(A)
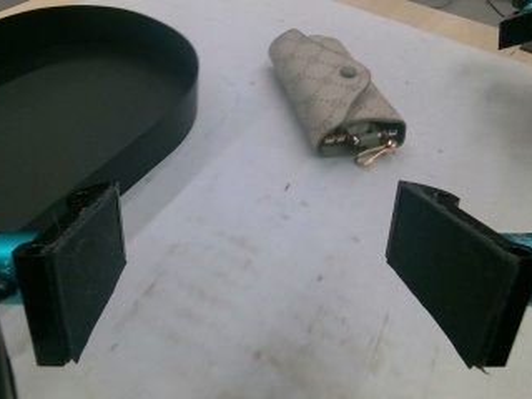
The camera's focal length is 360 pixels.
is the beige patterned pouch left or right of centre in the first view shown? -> Right
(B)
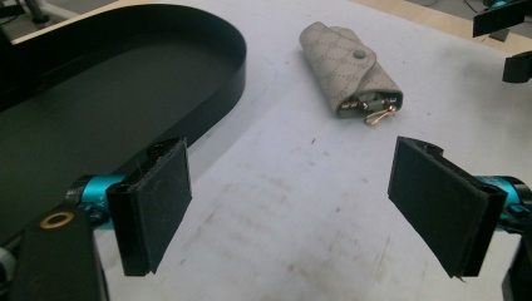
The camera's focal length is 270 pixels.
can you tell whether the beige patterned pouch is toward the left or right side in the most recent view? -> Right
